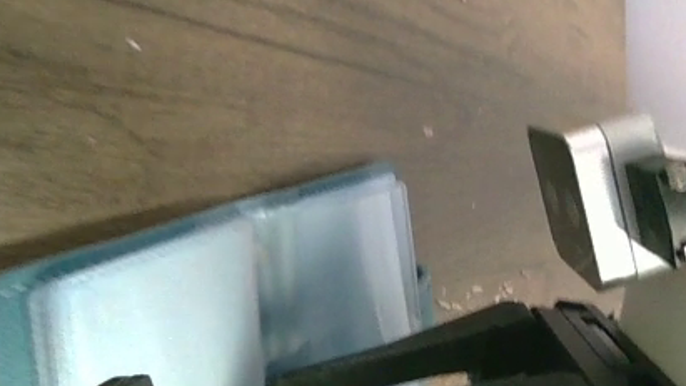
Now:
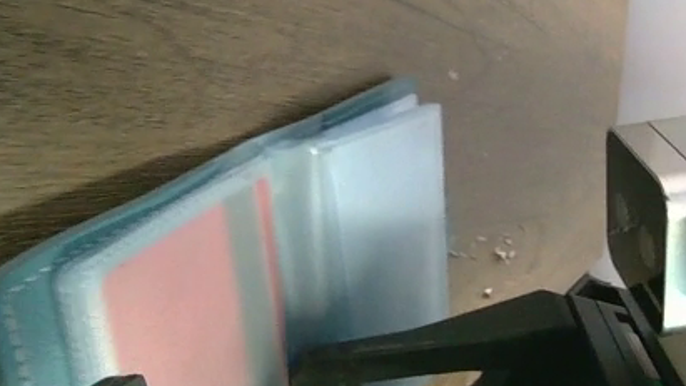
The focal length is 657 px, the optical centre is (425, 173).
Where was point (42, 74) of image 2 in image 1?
out of view
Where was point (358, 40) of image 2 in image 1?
[318, 109]
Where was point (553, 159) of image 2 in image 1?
hidden
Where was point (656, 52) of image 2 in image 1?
[659, 90]
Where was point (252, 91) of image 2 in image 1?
[207, 165]
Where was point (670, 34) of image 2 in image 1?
[671, 71]
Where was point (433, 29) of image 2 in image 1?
[401, 90]
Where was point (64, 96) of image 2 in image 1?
[12, 185]
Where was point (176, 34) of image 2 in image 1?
[123, 120]
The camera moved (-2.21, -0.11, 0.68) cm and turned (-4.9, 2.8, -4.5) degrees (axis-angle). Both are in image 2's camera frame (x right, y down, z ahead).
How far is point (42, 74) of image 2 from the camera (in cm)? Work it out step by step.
Match in image 1: out of view, so can't triangulate
Depth by eye ≈ 11.1 cm
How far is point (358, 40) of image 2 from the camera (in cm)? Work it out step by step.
Match in image 1: (318, 109)
Lens distortion: small
Without the rotation = (318, 109) rotated by (4.9, -2.8, 4.5) degrees = (291, 41)
Shift in x = 291 − 358 = -67 px
Pixels from centre = 291 − 425 = -134 px
Depth = (focal length × move right − pixels from centre × move ahead) / shift = (657 × (-2.21) − (-134) × 0.68) / (-67) = (-1451.97 − (-91.12)) / (-67) = -1360.85 / (-67) = 20.3 cm
